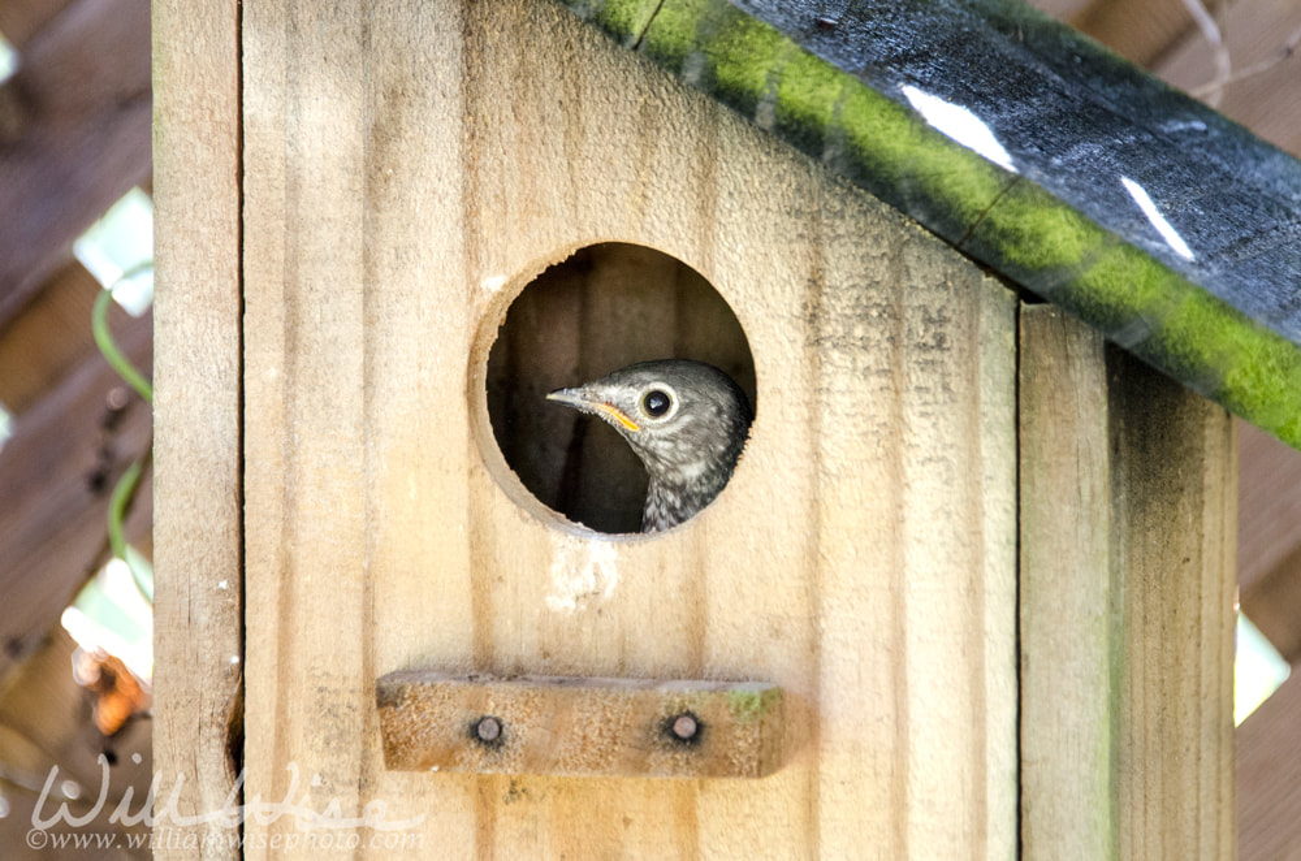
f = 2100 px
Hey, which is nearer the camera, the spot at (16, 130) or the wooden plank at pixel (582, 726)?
The wooden plank at pixel (582, 726).
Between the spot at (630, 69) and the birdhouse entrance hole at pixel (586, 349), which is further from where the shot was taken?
The birdhouse entrance hole at pixel (586, 349).
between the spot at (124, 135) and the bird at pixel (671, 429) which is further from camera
The spot at (124, 135).
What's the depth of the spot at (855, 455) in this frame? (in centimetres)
Roughly 25.6 cm.
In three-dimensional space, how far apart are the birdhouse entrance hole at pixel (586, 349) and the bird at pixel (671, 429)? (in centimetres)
Roughly 2.0 cm.
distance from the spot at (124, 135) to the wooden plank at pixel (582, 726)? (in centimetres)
Roughly 17.9 cm.
